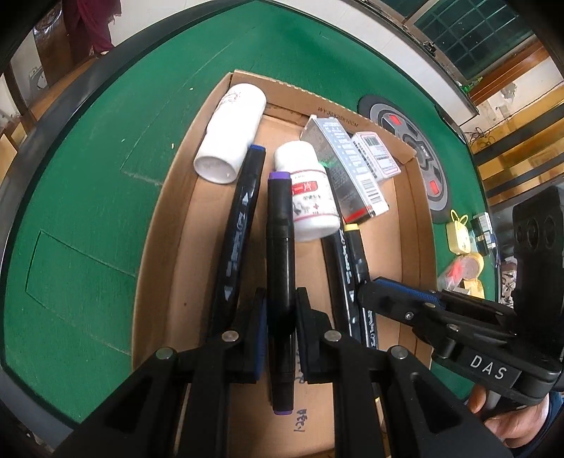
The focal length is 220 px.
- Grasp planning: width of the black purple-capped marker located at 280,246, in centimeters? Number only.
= 1.2
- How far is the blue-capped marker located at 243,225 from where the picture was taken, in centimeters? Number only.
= 10.8
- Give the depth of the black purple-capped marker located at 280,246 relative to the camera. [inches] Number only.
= 3.9
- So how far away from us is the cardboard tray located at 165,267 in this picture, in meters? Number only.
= 0.093
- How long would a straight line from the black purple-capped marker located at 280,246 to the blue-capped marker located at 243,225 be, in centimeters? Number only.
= 2.3
